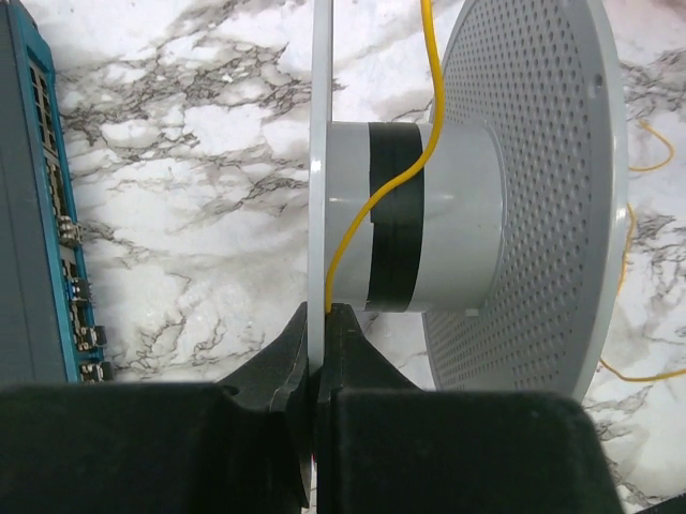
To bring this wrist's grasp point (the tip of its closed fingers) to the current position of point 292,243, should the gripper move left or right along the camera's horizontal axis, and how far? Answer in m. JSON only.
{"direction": "left", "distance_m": 0.033}

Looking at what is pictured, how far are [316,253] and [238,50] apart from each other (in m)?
0.300

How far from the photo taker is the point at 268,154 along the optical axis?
1.047ft

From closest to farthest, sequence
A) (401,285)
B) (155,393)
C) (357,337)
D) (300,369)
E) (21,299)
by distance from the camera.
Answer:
(155,393), (300,369), (357,337), (401,285), (21,299)

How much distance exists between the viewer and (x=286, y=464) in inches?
2.39

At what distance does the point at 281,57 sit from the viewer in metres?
0.335

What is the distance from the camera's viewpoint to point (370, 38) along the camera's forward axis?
1.150 feet

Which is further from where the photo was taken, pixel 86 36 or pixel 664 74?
pixel 664 74

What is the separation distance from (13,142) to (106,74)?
3.70 inches

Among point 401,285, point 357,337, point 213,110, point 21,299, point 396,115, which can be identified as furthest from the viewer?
point 396,115

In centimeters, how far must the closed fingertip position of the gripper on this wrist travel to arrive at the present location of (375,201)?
4.3

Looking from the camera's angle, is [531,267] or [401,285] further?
[401,285]

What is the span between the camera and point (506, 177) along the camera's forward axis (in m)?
0.140

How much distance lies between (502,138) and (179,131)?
25.1cm

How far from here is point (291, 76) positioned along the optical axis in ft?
1.094

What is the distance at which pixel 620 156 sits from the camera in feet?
0.298

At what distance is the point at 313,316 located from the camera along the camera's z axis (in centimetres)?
9.5

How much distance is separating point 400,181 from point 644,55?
39.9 cm

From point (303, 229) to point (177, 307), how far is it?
10.5 cm

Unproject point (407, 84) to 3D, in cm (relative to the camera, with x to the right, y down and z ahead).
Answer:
(5.2, -14.8, 34.8)

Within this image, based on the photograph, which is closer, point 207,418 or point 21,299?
point 207,418

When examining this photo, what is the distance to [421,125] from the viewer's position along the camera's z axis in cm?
16.5

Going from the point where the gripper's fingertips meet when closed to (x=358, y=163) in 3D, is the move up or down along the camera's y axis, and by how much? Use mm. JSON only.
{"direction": "up", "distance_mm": 54}

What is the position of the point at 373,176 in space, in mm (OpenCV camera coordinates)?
(10, -30, 147)

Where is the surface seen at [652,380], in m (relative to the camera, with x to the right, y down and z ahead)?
(0.247, 0.096, 0.335)

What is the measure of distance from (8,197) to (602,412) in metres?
0.436

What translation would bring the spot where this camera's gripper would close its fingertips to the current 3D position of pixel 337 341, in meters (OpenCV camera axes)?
(0.004, 0.001, -0.043)
